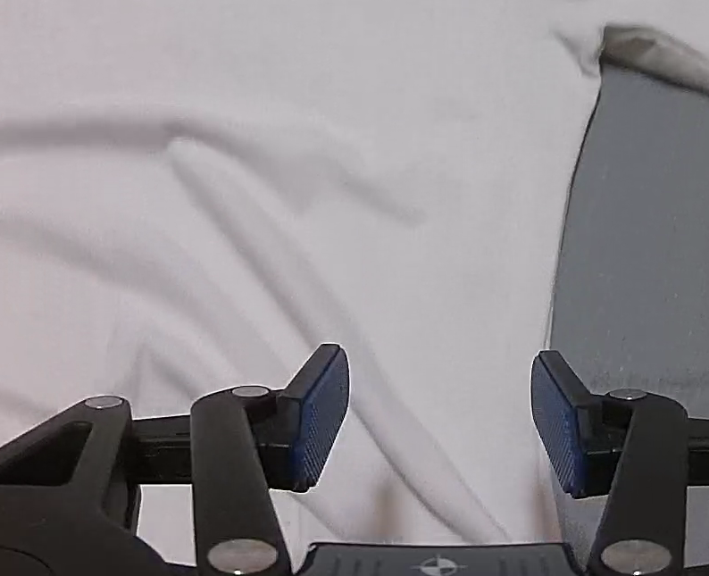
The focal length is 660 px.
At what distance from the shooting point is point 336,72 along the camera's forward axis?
0.35 metres

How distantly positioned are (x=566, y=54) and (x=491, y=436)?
0.23 meters

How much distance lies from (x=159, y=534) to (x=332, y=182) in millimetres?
174

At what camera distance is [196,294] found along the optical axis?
0.928ft

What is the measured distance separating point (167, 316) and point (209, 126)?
105 millimetres

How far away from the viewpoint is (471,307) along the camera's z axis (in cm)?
26.9

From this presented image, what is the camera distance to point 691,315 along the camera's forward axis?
0.846 ft

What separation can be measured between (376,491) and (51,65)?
32.1 centimetres

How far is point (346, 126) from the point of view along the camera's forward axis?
327 mm

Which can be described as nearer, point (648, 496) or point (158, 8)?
point (648, 496)

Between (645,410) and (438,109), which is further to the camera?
(438,109)

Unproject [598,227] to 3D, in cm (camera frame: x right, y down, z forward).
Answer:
(11.0, -2.6, 28.6)

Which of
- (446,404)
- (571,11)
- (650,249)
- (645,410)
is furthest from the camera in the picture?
(571,11)

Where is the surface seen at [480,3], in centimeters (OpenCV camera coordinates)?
(7.5, -17.4, 37.9)

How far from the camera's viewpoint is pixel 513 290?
0.27 meters

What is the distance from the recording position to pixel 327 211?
0.983ft

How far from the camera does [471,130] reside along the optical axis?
320mm

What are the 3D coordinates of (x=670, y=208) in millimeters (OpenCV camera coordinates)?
(148, -35, 288)

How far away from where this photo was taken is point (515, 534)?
8.55 inches

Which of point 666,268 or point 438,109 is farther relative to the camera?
point 438,109

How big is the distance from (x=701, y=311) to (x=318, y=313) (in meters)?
0.16

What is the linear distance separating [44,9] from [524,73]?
0.34m

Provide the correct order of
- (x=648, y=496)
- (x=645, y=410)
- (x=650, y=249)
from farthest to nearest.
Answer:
1. (x=650, y=249)
2. (x=645, y=410)
3. (x=648, y=496)
